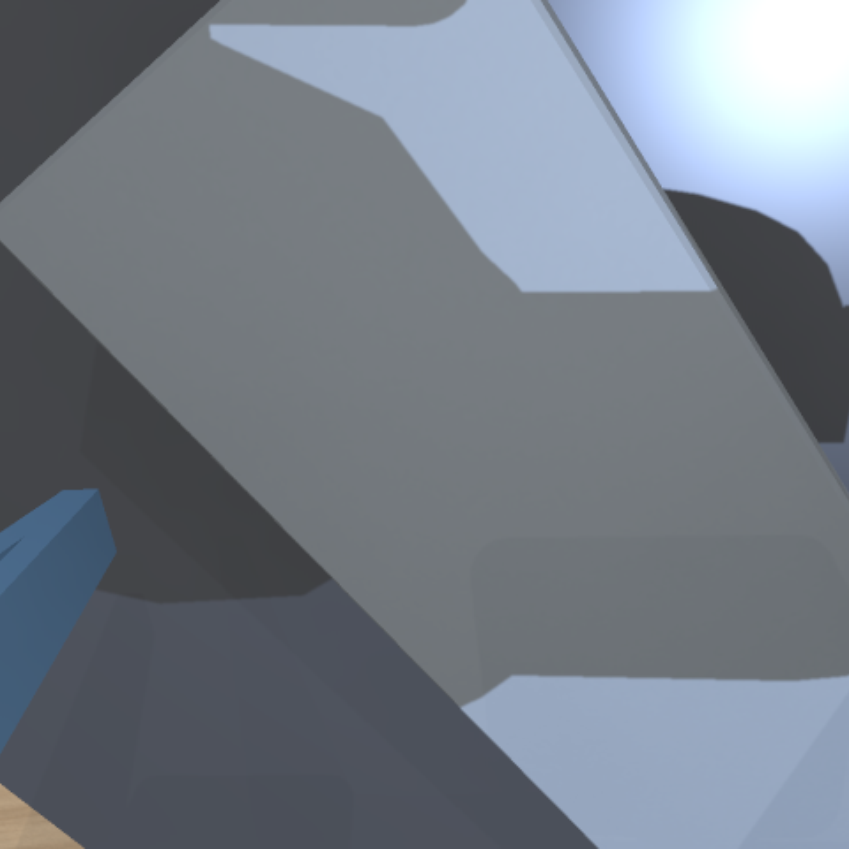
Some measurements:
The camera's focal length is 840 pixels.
jaw tip to the block at [515, 421] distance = 16 millimeters.
shift to point the jaws at the spot at [43, 23] = Left: 51 millimeters and up: 46 millimeters.
the spot at [298, 588] left or right of hand = Left.
wrist frame vert delta from the gripper axis to the spot at [298, 588] = Down: 31 millimeters.
